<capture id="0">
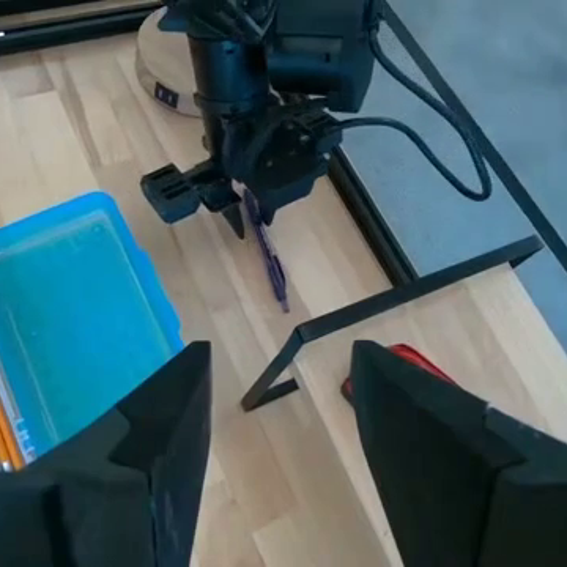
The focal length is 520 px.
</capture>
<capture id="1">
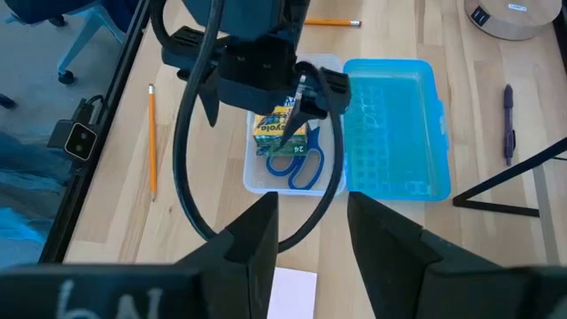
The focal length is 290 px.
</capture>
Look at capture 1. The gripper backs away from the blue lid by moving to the left.
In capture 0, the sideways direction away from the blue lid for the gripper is right.
